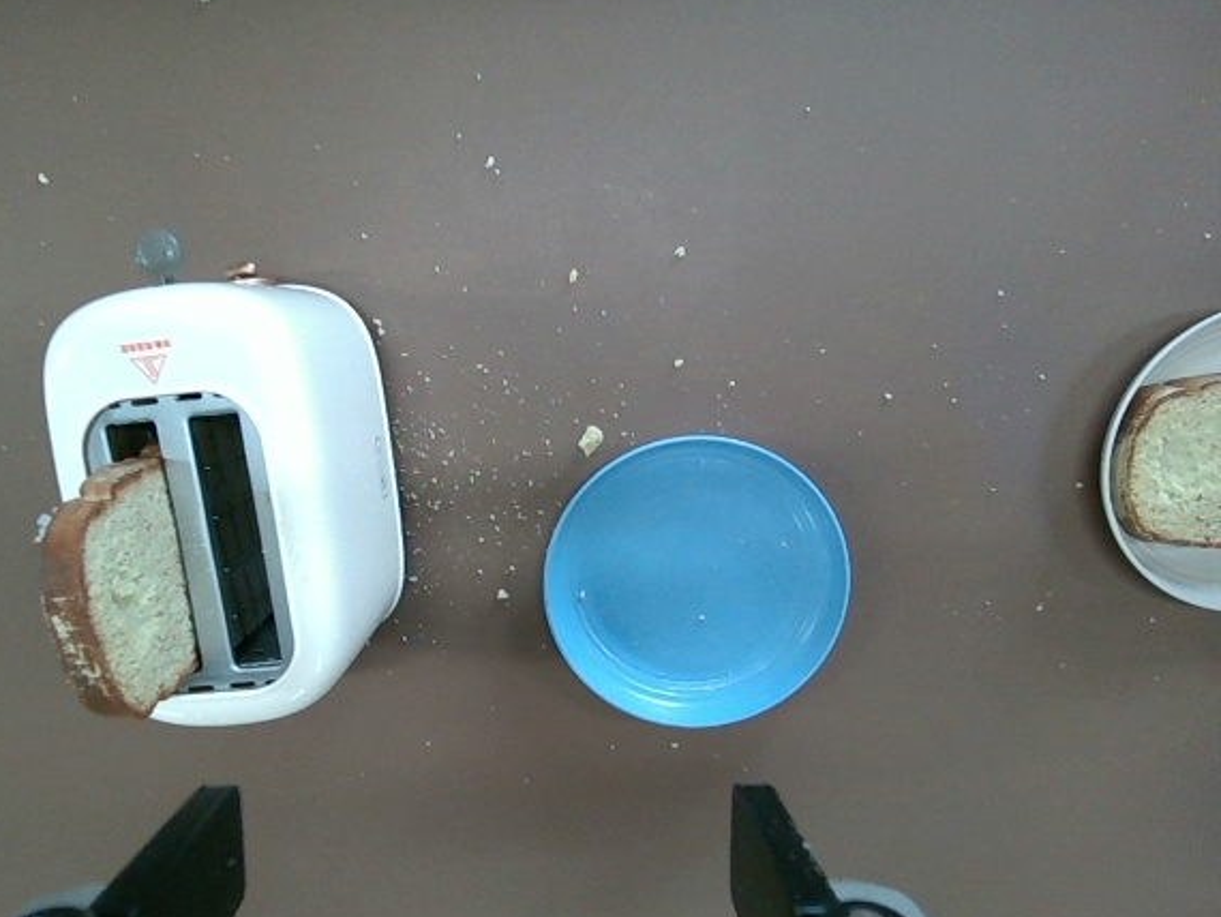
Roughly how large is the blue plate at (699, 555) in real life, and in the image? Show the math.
Actual size ≈ 19.7 cm
Edges: (545, 580), (849, 580)
Size in pixels = 849 − 545 = 304 px
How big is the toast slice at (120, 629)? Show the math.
Actual size ≈ 10.8 cm
Edges: (92, 474), (137, 716)
Size in pixels = √((137 − 92)² + (716 − 474)²) = 246 px
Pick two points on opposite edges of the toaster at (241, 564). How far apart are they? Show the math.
Actual size ≈ 21.5 cm
Edges: (194, 283), (267, 718)
Size in pixels = √((267 − 194)² + (718 − 283)²) = 441 px
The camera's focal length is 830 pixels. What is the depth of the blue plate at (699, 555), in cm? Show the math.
Distance from the camera = focal length × actual size / size in pixels = 830 × 19.7 / 304 = 53.8 cm
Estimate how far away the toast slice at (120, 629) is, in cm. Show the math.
Distance from the camera = focal length × actual size / size in pixels = 830 × 10.8 / 246 = 36.4 cm
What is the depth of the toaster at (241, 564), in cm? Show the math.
Distance from the camera = focal length × actual size / size in pixels = 830 × 21.5 / 441 = 40.5 cm
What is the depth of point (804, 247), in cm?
51.8
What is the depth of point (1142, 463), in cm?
50.9
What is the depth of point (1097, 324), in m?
0.52
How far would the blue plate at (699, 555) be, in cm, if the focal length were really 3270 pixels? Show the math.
Distance from the camera = focal length × actual size / size in pixels = 3270 × 19.7 / 304 = 211.9 cm
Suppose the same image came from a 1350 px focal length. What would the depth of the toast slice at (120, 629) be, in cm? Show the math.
Distance from the camera = focal length × actual size / size in pixels = 1350 × 10.8 / 246 = 59.3 cm
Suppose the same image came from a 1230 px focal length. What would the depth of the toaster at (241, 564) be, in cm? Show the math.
Distance from the camera = focal length × actual size / size in pixels = 1230 × 21.5 / 441 = 60.0 cm
